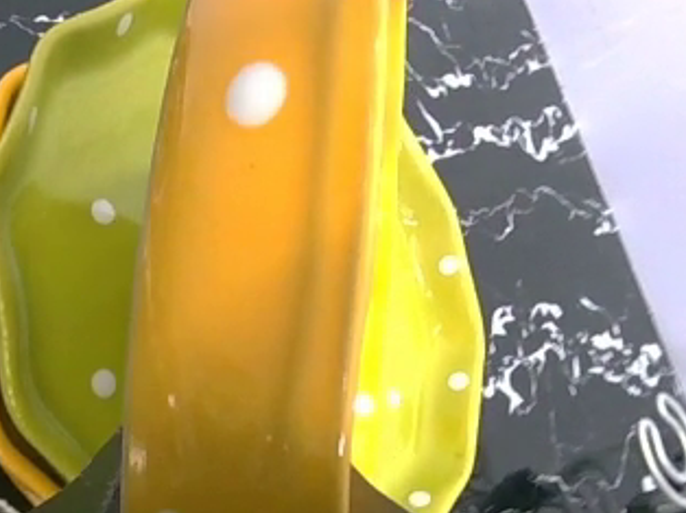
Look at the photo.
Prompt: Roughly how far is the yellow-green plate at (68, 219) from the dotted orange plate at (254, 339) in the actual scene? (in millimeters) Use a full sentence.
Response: The distance of the yellow-green plate at (68, 219) from the dotted orange plate at (254, 339) is about 154 millimeters.

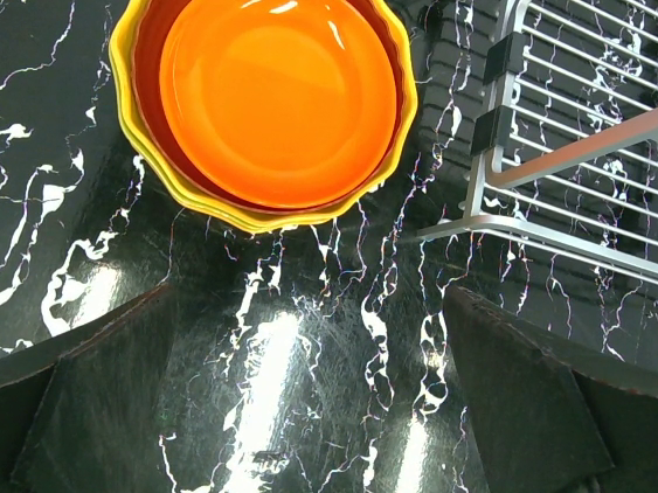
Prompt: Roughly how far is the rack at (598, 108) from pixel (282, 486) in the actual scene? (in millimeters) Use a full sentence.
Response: The distance of the rack at (598, 108) from pixel (282, 486) is about 447 millimeters.

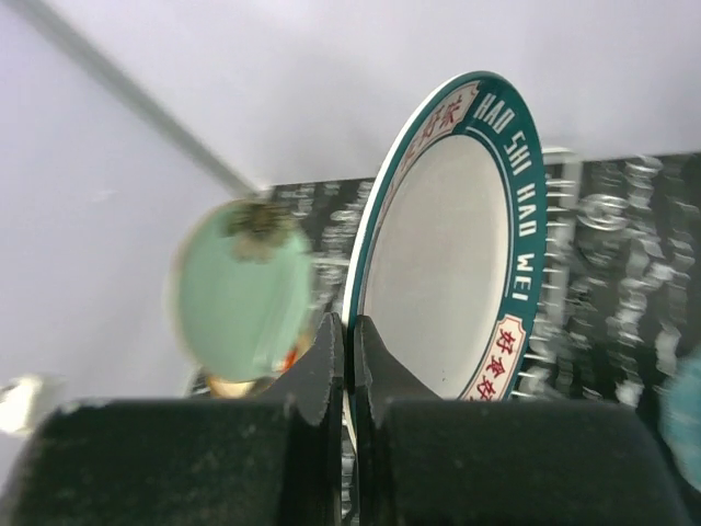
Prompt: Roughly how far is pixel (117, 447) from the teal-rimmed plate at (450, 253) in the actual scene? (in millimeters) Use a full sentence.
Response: The distance of pixel (117, 447) from the teal-rimmed plate at (450, 253) is about 190 millimeters.

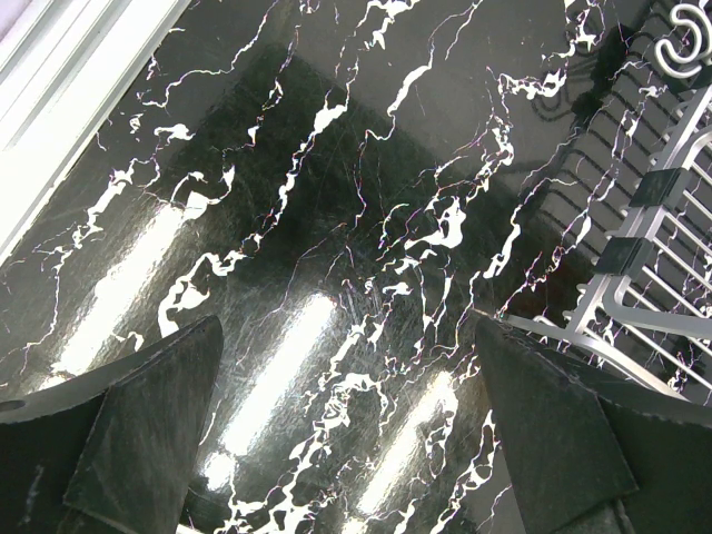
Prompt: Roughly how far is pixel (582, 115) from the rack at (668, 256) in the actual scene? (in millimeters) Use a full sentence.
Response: The distance of pixel (582, 115) from the rack at (668, 256) is about 163 millimeters.

